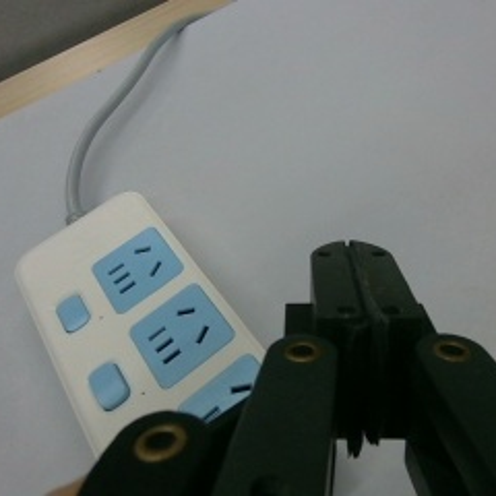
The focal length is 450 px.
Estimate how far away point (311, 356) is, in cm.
7.2
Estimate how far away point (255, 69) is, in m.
0.323
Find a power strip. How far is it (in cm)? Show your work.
Location: (156, 350)
Edges: (58, 375), (207, 279)
Apparent size = sqrt((207 - 58)^2 + (375 - 279)^2) = 177 px
Actual size ≈ 7.0 cm
Depth = focal length * actual size / apparent size = 450 * 7.0 / 177 = 17.8 cm
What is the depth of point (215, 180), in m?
0.267
